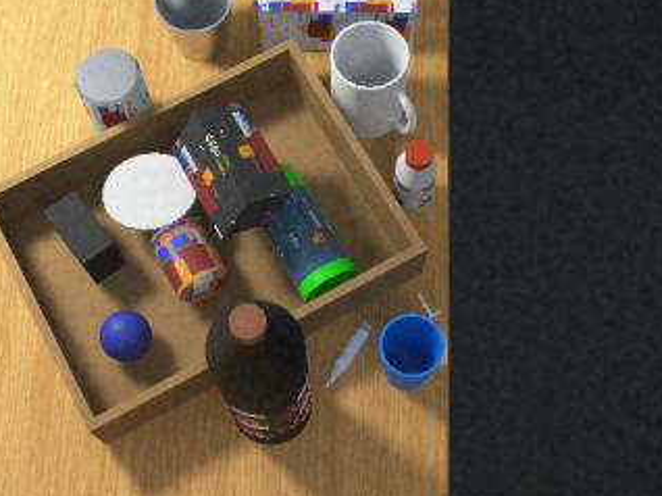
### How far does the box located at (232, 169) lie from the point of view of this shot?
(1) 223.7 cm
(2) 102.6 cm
(2)

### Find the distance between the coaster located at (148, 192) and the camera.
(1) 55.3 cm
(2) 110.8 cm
(2)

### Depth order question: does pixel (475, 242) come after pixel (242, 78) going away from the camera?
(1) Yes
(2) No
(1)

